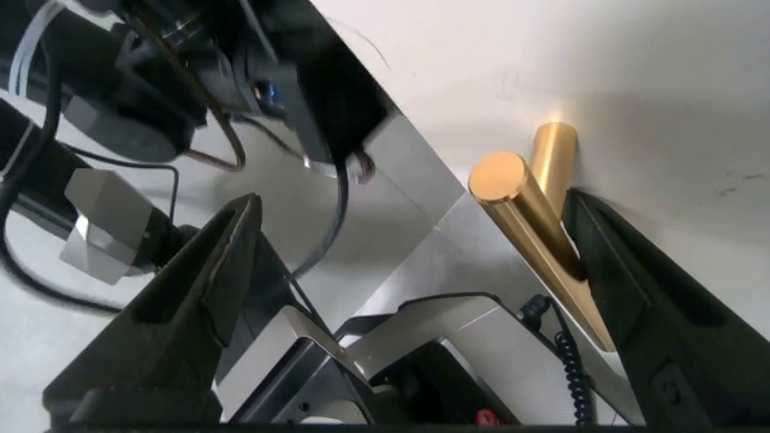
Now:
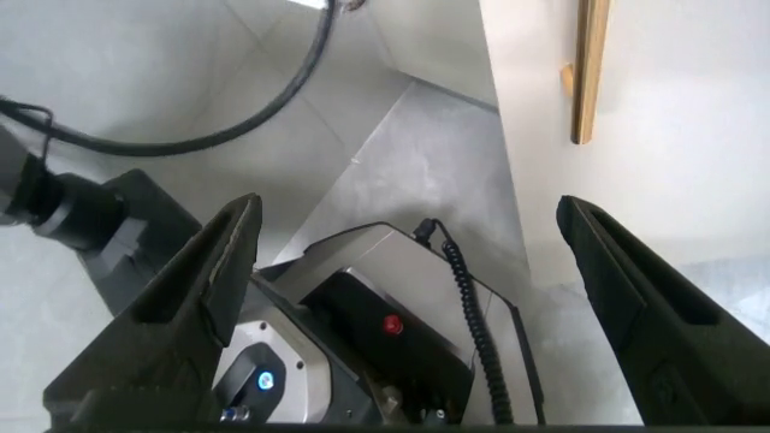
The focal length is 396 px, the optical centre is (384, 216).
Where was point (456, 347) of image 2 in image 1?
out of view
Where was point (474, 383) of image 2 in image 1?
out of view
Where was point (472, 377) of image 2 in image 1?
out of view
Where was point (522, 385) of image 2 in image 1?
out of view
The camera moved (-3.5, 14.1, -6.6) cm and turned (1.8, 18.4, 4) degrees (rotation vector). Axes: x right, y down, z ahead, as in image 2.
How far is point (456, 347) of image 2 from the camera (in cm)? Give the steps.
In image 1: out of view, so can't triangulate
Depth ≈ 64.9 cm
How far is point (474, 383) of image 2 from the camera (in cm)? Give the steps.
In image 1: out of view, so can't triangulate
Depth ≈ 63.0 cm
